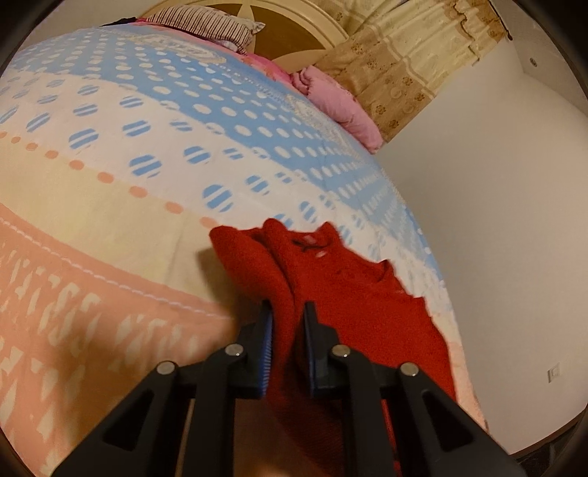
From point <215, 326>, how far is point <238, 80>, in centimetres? 60.6 cm
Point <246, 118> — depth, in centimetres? 33.5 cm
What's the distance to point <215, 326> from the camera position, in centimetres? 13.2 cm
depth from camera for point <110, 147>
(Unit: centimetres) 13.4 cm
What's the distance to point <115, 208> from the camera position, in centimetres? 12.2 cm
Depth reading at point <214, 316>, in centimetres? 13.6 cm
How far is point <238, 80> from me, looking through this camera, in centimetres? 46.2 cm
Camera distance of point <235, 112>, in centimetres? 32.3 cm
